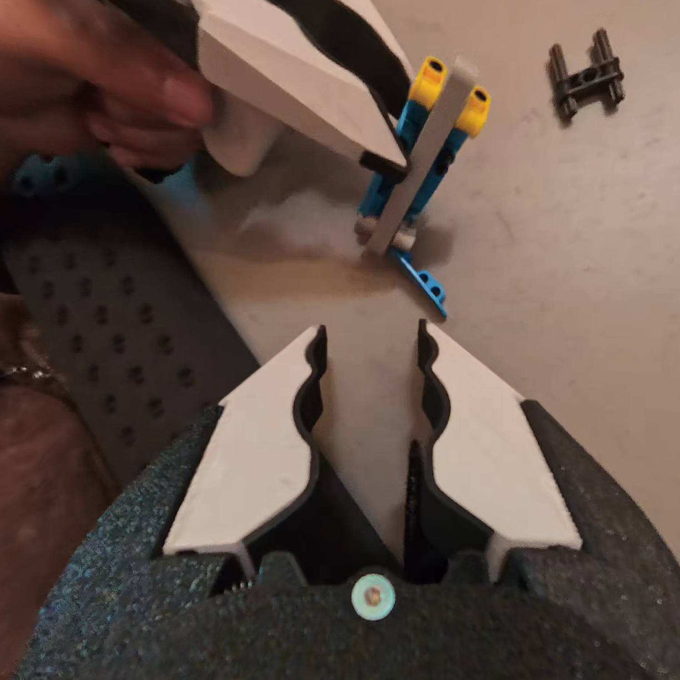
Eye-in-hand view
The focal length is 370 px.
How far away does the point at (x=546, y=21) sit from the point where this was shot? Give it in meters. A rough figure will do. 0.16m.
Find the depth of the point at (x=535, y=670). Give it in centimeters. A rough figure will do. 4cm.
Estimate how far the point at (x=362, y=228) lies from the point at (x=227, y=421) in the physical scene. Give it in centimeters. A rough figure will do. 10cm.
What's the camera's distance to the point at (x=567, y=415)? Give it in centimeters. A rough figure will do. 13cm.
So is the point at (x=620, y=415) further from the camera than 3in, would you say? Yes.
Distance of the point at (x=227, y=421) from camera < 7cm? No.
